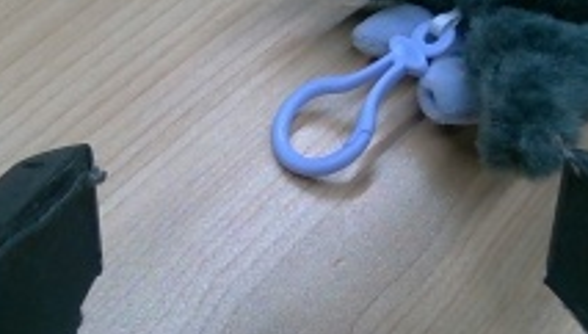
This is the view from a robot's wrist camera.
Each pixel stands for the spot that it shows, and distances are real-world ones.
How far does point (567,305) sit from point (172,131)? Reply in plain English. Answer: 10.4 centimeters
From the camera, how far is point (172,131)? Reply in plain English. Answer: Depth: 15.9 centimeters.
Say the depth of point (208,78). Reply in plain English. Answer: 16.9 centimeters from the camera.
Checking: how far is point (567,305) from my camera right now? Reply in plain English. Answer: 9.2 centimeters, roughly.
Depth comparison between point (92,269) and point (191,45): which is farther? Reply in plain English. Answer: Point (191,45) sits farther back.
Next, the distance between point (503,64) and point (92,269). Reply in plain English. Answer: Best guess: 8.7 centimeters.
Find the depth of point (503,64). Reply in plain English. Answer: The camera is 12.0 centimeters from point (503,64).
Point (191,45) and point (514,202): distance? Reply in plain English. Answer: I'd say 10.0 centimeters.
